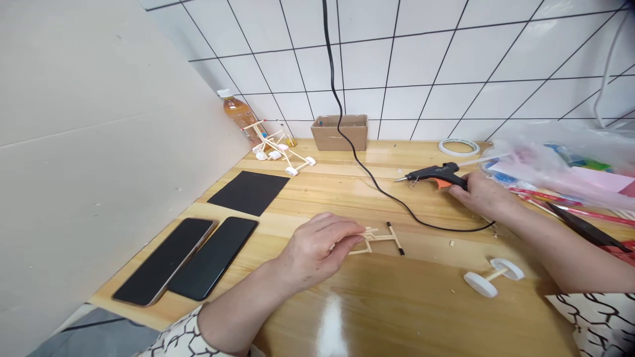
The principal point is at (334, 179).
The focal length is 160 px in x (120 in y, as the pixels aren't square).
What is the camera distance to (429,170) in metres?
0.332

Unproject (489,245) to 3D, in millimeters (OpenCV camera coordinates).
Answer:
(247, 141, 248)

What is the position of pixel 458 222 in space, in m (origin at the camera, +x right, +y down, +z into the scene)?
(0.222, 0.105, 0.279)

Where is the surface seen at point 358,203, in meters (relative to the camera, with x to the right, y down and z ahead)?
(0.049, 0.070, 0.327)

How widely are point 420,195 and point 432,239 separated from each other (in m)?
0.116

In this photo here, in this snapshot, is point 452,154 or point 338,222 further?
point 452,154

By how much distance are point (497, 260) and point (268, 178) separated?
561 mm

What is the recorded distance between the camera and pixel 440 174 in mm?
315

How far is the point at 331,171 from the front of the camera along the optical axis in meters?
0.408

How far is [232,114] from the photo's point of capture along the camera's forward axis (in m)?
0.396

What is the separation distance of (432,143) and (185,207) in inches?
26.97

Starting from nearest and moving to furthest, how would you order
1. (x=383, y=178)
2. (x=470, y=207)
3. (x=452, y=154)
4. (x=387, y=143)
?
(x=470, y=207), (x=383, y=178), (x=452, y=154), (x=387, y=143)

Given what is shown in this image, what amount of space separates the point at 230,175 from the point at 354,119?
40.7 cm

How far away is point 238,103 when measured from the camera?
39.4cm

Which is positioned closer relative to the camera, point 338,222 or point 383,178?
point 338,222

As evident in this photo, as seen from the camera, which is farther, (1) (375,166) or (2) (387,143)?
(2) (387,143)

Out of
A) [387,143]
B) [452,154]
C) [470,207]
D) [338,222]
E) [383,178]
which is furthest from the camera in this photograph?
[387,143]

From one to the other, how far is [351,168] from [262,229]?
27.3 cm

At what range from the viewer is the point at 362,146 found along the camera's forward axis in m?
0.445

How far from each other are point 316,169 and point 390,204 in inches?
8.63

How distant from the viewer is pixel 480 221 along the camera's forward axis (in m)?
0.278

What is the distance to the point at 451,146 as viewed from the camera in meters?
0.437

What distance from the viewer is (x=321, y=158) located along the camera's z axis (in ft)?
1.514
